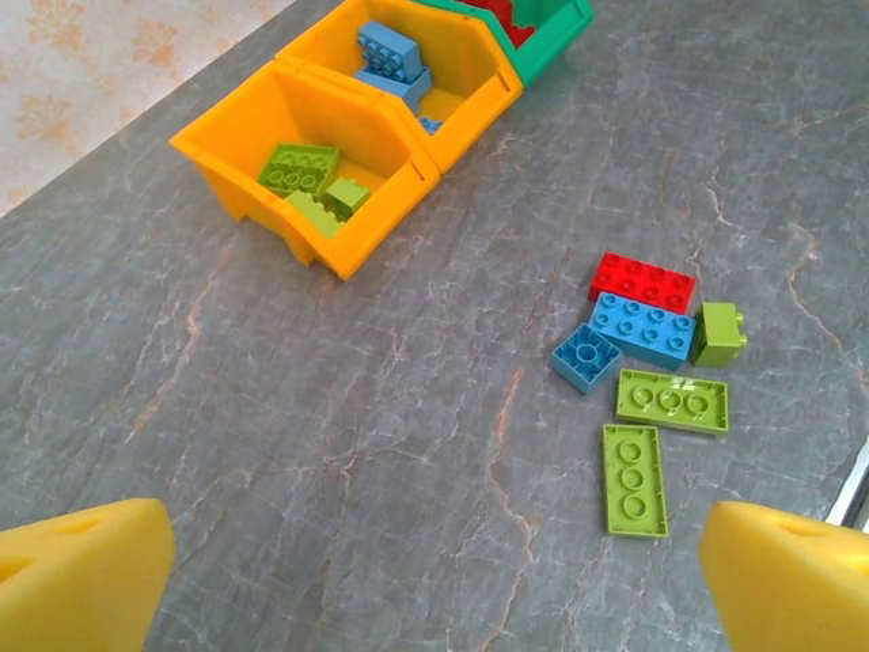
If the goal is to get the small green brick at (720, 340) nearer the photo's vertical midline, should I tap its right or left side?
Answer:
right
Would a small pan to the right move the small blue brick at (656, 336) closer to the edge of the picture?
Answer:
no
